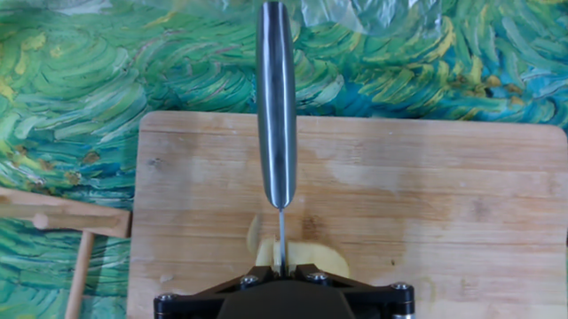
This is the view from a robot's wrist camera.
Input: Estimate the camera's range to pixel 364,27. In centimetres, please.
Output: Roughly 36 cm from the viewpoint.
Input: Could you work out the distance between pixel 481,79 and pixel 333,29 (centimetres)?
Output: My estimate is 12 cm.
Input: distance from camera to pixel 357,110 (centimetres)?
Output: 34 cm, roughly.
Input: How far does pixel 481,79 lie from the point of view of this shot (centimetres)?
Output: Estimated at 36 cm.
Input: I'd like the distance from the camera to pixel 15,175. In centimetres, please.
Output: 33 cm or so.
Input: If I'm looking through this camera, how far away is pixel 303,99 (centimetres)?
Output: About 34 cm.
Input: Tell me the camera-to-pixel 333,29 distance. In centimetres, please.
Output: The camera is 36 cm from pixel 333,29.
